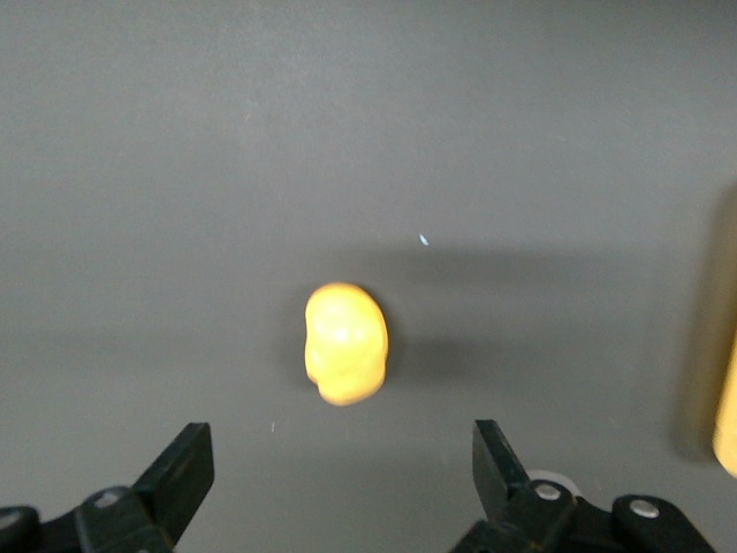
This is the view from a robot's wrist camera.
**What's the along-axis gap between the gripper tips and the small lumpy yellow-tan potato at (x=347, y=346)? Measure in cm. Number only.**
16.2

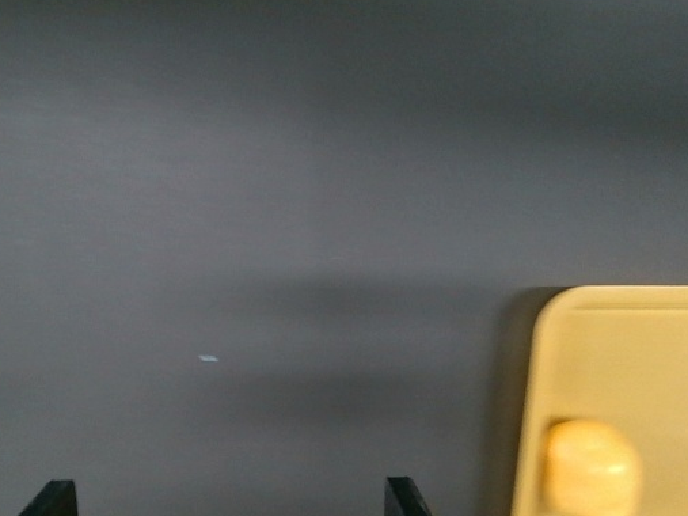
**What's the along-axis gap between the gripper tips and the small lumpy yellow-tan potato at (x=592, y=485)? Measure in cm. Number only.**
23.2

